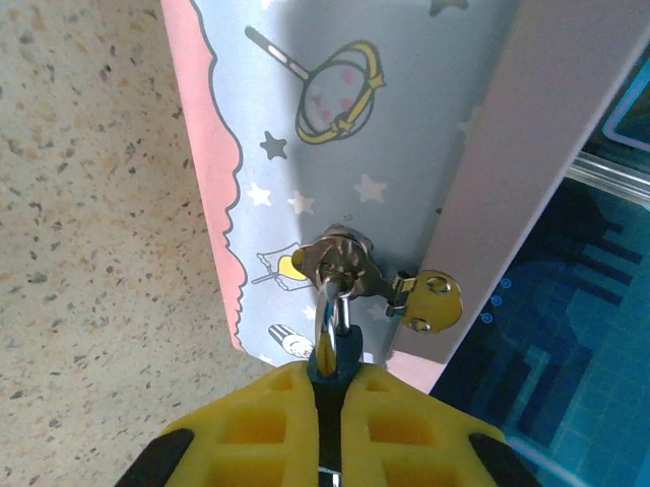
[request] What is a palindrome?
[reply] A palindrome is a word or phrase that reads the same forwards and backwards.
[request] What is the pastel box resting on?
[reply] The pastel box is resting partly on a speckled beige surface and partly on a blue patterned one.
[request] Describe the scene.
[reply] A yellow and black gripper reaches toward a shiny metal latch on a pastel box decorated with stars and cartoon drawings. Speckled beige flooring or countertop is on the left, and a dark blue and teal patterned surface is on the right.
[request] Does the point @ <331, 357> sit beyond the 20 centimetres mark from the camera? Reply YES or NO.
[reply] NO.
[request] What is the distance between the camera and the spot at pixel <324, 55>? Roughly is fine.
[reply] 7 centimetres.
[request] For this image, determine the depth of the spot at pixel <147, 112>. Roughly is fine.
[reply] 11 centimetres.
[request] Work out how far the pastel tin @ <335, 152> is from the camera's viewpoint. Roughly is fine.
[reply] 8 centimetres.
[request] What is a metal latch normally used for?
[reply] A metal latch is normally used to keep a lid or door closed.
